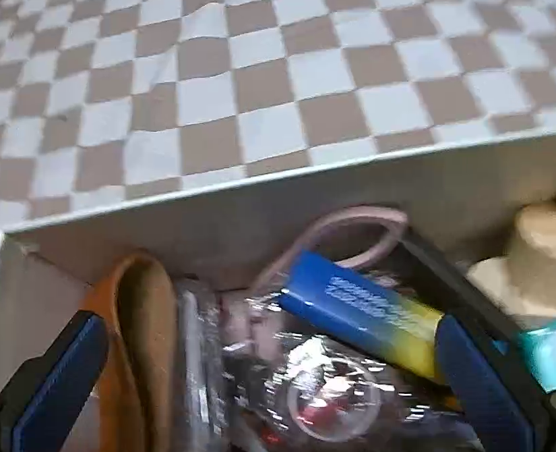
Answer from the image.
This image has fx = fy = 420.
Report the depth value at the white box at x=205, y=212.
Around 12.3 centimeters.
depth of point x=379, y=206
Around 13.2 centimeters.
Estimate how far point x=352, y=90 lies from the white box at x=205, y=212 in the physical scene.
Around 17.3 centimeters.
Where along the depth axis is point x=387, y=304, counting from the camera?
Around 13.5 centimeters.
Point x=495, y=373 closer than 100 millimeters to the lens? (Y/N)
Y.
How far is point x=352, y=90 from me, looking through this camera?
Around 25.6 centimeters.
